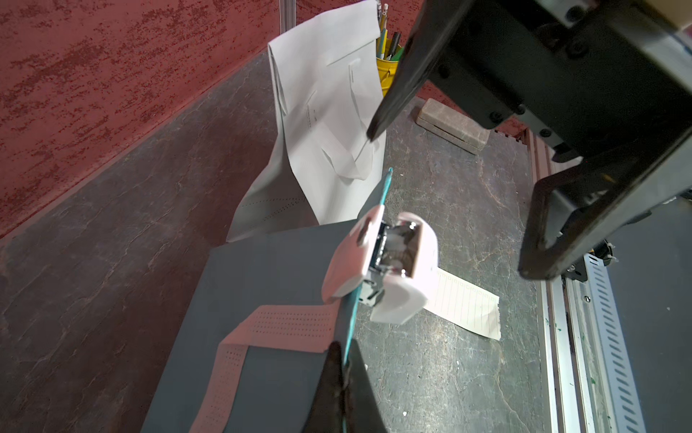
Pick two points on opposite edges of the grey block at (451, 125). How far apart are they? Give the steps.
Physical size ≈ 15.9 cm
Edges: (421, 109), (485, 143)
Size in pixels = sqrt((485 - 421)^2 + (143 - 109)^2) = 72 px
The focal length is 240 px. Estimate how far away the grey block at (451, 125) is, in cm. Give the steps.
Distance = focal length * physical size / size in pixels = 240 * 15.9 / 72 = 53.0 cm
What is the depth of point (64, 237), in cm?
32.1
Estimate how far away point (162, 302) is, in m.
0.30
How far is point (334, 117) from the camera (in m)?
0.26
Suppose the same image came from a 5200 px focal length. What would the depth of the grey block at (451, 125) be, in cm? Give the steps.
Distance = focal length * physical size / size in pixels = 5200 * 15.9 / 72 = 1148.3 cm
